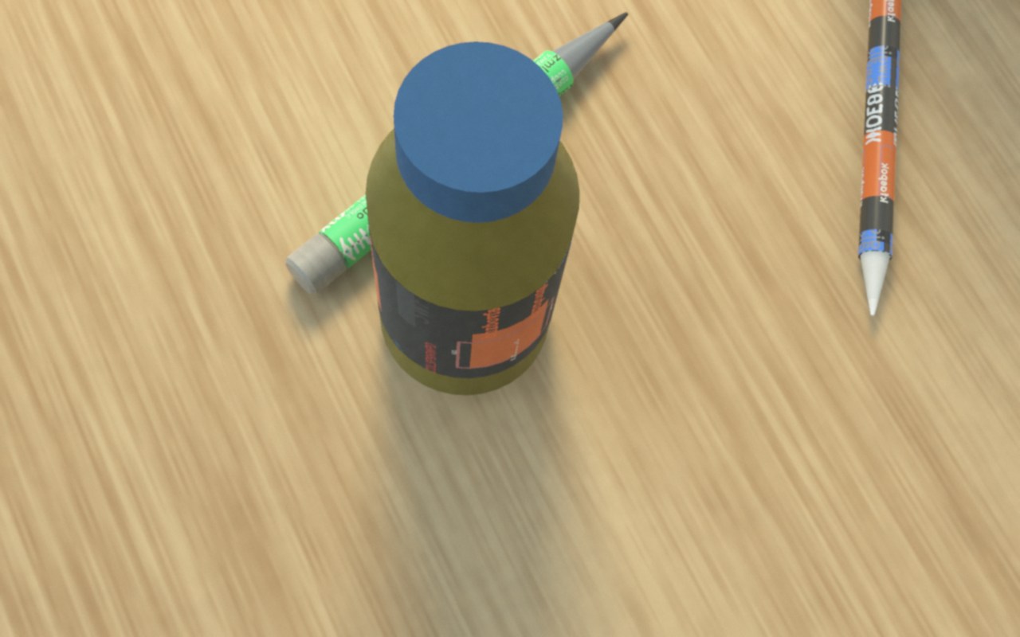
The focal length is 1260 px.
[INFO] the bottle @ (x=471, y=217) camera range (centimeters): 22.9
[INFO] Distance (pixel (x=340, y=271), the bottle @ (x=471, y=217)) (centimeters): 9.5
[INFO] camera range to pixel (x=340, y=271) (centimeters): 31.7
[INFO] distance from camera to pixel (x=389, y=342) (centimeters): 31.0
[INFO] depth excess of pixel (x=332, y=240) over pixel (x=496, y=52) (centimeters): 8.6
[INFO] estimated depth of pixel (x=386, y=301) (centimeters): 27.9
